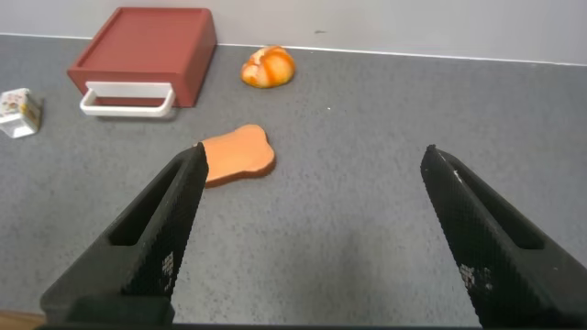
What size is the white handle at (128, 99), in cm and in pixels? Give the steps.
Actual size ≈ 15.7 cm
Edge pixels: (83, 98), (173, 100)
Size in the image = √((173 − 83)² + (100 − 98)²) = 90 px
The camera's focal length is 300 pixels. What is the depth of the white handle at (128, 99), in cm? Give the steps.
Distance from the camera = focal length × actual size ÷ size in the image = 300 × 15.7 ÷ 90 = 52.3 cm
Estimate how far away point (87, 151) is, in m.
0.490
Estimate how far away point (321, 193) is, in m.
0.441
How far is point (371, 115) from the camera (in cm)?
53.3
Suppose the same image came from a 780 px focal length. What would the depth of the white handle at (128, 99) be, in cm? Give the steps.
Distance from the camera = focal length × actual size ÷ size in the image = 780 × 15.7 ÷ 90 = 136.1 cm
